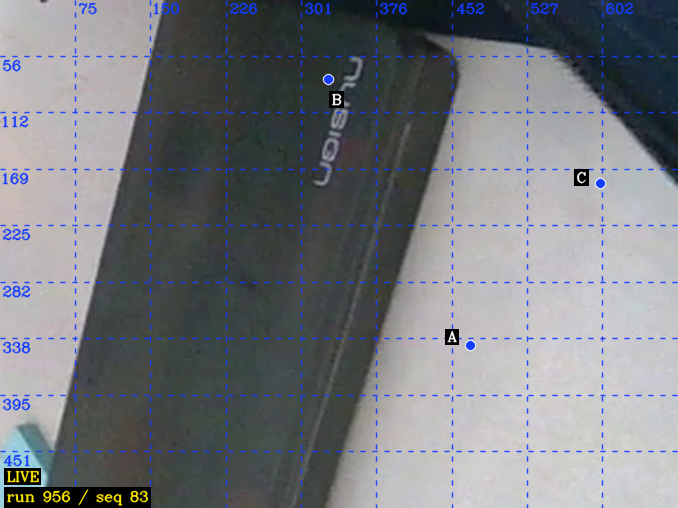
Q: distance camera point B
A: 19.4 cm
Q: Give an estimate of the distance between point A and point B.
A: 6.4 cm
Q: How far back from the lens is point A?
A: 20.3 cm
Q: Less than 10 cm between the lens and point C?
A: No
